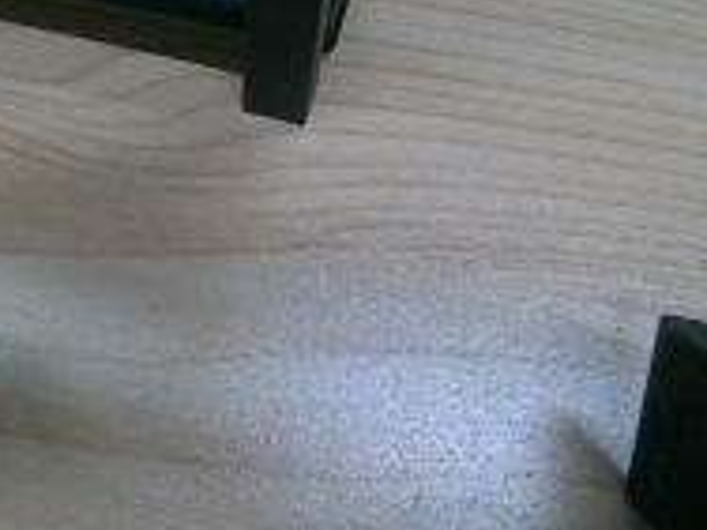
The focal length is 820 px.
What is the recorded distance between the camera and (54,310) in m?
0.134

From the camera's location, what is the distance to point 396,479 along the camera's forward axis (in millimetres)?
131

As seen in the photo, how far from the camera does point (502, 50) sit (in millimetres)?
173

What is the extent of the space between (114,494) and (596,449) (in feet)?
0.252

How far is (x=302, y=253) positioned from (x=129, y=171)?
0.118 ft

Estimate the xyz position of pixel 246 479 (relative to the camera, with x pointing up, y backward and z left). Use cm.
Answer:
(-3.4, -12.7, 1.7)

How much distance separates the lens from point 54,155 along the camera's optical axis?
147 millimetres

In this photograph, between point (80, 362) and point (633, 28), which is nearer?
point (80, 362)

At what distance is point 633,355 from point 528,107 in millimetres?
52

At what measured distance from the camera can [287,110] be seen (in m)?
0.153

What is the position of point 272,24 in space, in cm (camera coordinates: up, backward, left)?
(3.9, -13.5, 1.4)

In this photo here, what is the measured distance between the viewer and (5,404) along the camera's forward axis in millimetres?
126

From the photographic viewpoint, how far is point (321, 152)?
0.512ft

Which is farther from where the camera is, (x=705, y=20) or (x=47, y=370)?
(x=705, y=20)

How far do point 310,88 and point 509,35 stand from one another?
0.050 metres

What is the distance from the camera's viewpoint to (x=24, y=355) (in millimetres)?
130

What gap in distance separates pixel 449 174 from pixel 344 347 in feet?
0.133

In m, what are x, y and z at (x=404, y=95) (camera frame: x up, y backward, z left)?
(0.033, -0.165, -0.009)

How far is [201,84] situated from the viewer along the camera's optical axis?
0.522 feet

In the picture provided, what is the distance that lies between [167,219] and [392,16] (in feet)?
0.216

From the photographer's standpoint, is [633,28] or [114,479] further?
[633,28]
